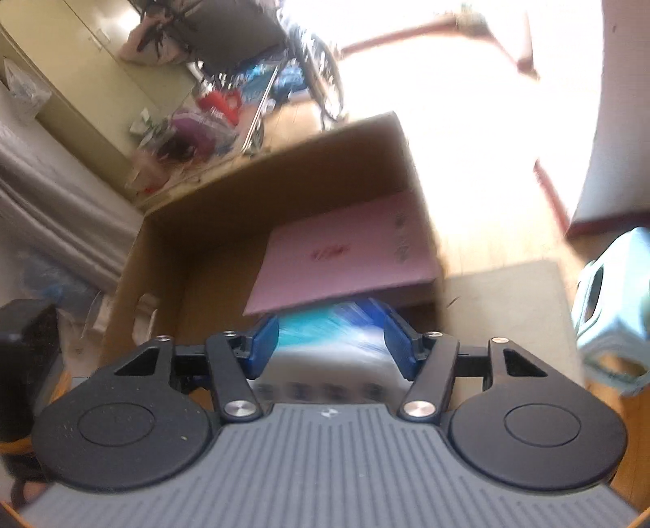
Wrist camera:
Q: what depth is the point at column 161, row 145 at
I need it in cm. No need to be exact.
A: 91 centimetres
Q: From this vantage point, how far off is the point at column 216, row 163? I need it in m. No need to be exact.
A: 0.84 metres
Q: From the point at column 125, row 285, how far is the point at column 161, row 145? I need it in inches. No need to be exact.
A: 31 inches
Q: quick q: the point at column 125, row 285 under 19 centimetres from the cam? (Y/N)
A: N
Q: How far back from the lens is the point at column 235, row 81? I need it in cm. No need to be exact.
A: 125 centimetres
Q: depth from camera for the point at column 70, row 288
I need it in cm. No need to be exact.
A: 91 centimetres
